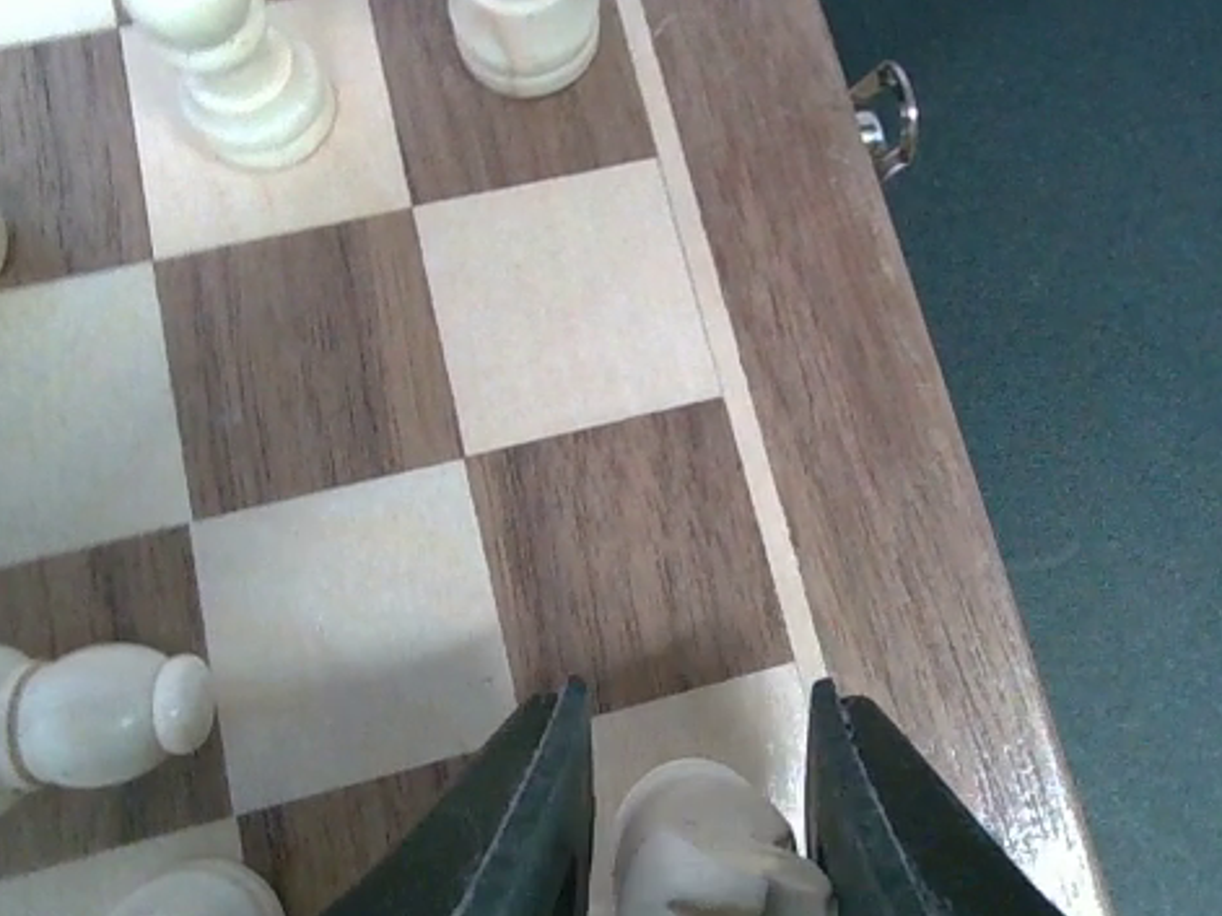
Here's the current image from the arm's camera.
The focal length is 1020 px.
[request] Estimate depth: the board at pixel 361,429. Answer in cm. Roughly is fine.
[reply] 11 centimetres
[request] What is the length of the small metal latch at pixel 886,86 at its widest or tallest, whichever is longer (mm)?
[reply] 13 millimetres
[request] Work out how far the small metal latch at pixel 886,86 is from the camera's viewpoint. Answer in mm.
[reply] 130 millimetres
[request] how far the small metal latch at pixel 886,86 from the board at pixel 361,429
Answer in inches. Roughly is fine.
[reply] 3 inches
